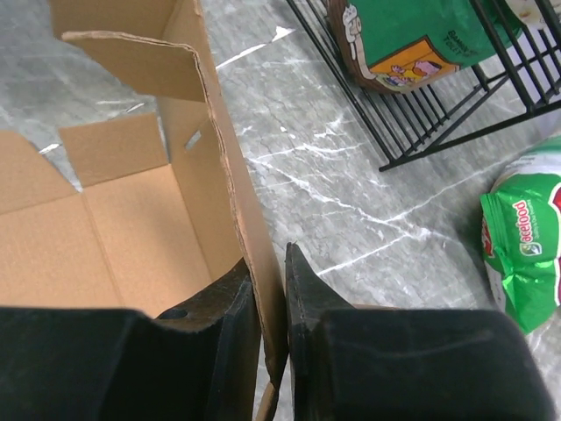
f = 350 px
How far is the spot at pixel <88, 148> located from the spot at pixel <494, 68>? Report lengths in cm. Approximately 47.2 cm
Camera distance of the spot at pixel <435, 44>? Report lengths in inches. Approximately 9.7 in
